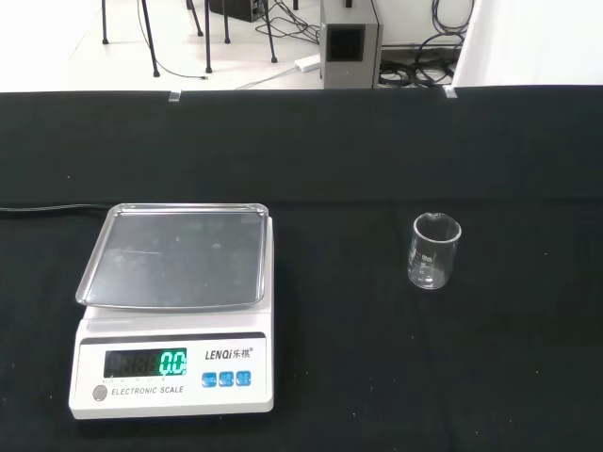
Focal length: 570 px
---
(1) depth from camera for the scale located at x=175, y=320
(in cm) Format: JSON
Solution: {"value_cm": 57.1}
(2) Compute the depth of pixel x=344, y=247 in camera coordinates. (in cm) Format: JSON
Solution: {"value_cm": 74.1}
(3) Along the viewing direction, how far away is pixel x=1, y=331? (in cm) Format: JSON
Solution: {"value_cm": 63.2}
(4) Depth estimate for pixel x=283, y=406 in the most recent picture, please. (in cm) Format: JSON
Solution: {"value_cm": 56.6}
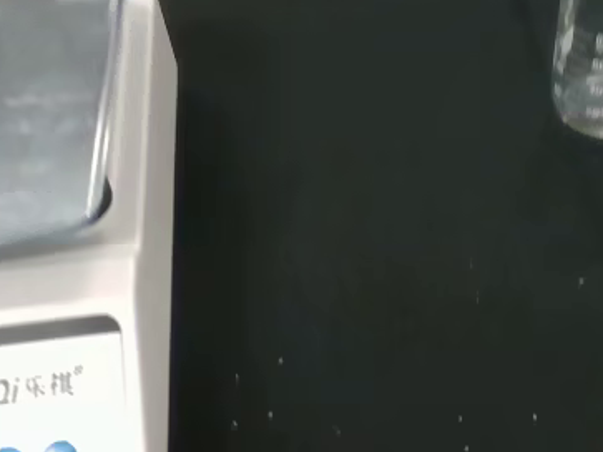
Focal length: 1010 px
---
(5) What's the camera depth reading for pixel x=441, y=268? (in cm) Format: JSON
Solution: {"value_cm": 38.9}
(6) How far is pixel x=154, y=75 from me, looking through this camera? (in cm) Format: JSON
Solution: {"value_cm": 41.0}
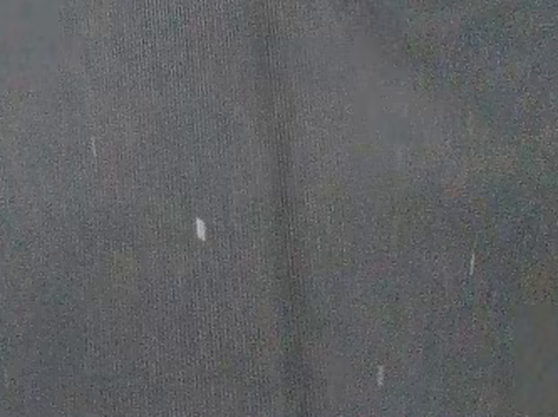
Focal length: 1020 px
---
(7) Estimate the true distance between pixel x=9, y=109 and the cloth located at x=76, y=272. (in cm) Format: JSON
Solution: {"value_cm": 3.5}
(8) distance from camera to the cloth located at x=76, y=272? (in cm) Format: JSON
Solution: {"value_cm": 17.9}
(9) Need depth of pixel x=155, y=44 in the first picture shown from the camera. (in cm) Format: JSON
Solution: {"value_cm": 274.5}
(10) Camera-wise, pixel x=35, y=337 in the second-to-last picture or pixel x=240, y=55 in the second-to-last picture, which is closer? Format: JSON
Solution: {"value": "pixel x=35, y=337 in the second-to-last picture"}
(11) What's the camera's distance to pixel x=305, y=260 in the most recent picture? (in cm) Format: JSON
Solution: {"value_cm": 17.8}
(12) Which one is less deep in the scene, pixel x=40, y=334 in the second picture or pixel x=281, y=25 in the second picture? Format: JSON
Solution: {"value": "pixel x=40, y=334 in the second picture"}
